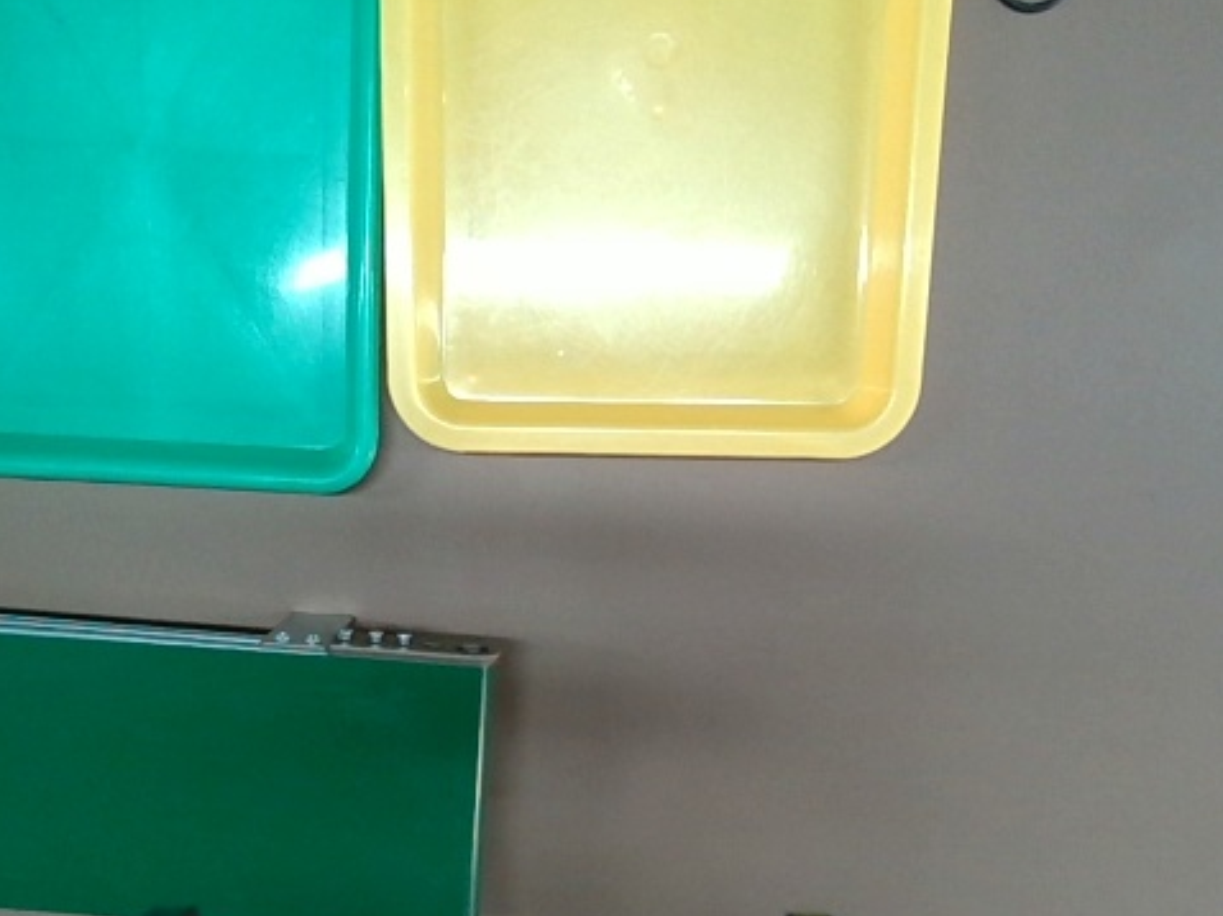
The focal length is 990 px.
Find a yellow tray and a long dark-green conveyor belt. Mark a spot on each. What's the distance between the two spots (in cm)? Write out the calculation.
Yellow tray: at (663, 190), depth: about 49.8 cm
Long dark-green conveyor belt: at (101, 766), depth: about 49.1 cm
Offset across the image: about 40.4 cm
Depth offset = 49.8 - 49.1 = 0.7 cm
Total distance = sqrt(offset across the image^2 + depth offset^2) = sqrt(40.4^2 + 0.7^2) = 40.4 cm
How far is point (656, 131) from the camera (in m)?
0.493
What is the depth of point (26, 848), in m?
0.500
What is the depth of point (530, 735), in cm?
55.6
